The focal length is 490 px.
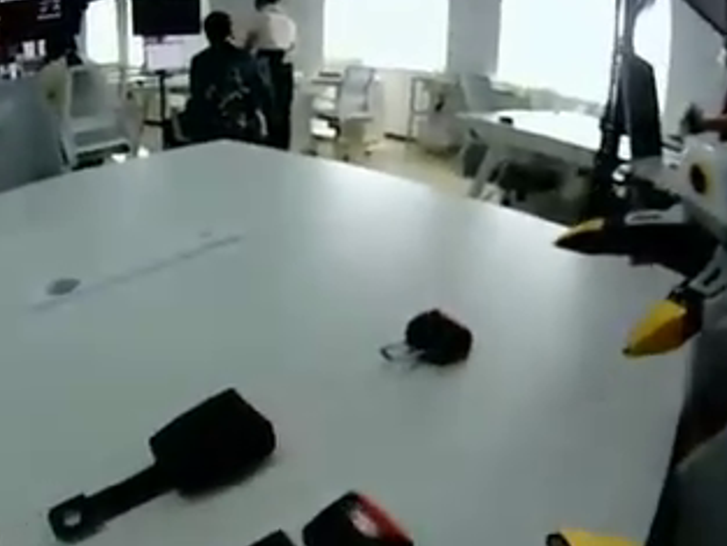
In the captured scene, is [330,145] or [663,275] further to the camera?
[330,145]

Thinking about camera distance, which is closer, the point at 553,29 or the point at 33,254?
the point at 33,254

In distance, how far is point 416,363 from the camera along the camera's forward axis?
1.416ft

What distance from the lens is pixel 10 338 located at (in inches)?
15.58

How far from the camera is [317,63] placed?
5.606 metres

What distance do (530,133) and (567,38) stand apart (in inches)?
105.69

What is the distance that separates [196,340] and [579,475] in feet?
1.143

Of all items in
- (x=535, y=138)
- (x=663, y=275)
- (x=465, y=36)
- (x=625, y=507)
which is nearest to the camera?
(x=625, y=507)

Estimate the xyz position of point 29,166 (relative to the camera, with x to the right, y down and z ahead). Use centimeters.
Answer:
(-74.9, -26.1, 91.8)

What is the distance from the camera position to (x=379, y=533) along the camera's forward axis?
9.37 inches

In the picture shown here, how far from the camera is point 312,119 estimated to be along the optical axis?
4.428m

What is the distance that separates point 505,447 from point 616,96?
0.879 m

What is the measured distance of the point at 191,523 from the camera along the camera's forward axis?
256mm

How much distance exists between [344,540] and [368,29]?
5685 mm

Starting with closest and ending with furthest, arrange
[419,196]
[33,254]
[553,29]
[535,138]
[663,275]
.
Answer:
[33,254] < [663,275] < [419,196] < [535,138] < [553,29]

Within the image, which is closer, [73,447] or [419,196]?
[73,447]

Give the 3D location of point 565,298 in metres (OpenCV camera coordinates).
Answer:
(0.251, 0.028, 0.573)

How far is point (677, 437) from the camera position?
0.353 m

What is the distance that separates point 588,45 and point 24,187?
14.939 ft

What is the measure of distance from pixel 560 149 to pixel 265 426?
2.083 m

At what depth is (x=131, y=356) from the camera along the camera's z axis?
0.399 metres

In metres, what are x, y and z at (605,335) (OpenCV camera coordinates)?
(0.273, 0.065, 0.502)

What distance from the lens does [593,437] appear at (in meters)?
0.355
